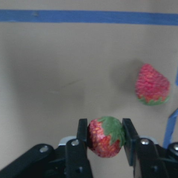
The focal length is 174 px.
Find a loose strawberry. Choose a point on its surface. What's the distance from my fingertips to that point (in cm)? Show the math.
Where the fingertips would meet: pixel (105, 130), depth ≈ 15.9 cm
Loose strawberry: pixel (152, 85), depth ≈ 15.2 cm
Ahead = object depth - fingertip depth = 15.2 - 15.9 = -0.7 cm
Right of the fingertips ≈ 4.0 cm
Down from the fingertips ≈ -4.2 cm
Distance = sqrt(ahead^2 + right^2 + down^2) = sqrt((-0.7)^2 + 4.0^2 + (-4.2)^2) = 5.8 cm
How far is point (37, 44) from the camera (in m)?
0.159
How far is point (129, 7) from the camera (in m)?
0.149
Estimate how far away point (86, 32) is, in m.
0.156
